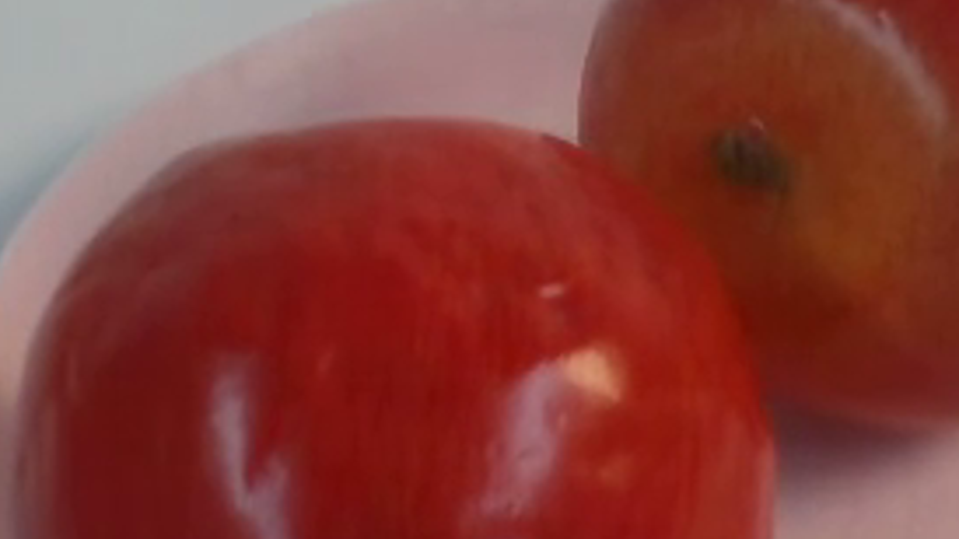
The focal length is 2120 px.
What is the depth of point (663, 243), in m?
0.214
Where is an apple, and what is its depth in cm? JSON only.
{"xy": [400, 467], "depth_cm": 19.1}
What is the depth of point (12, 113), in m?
0.349
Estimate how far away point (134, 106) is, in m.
0.349
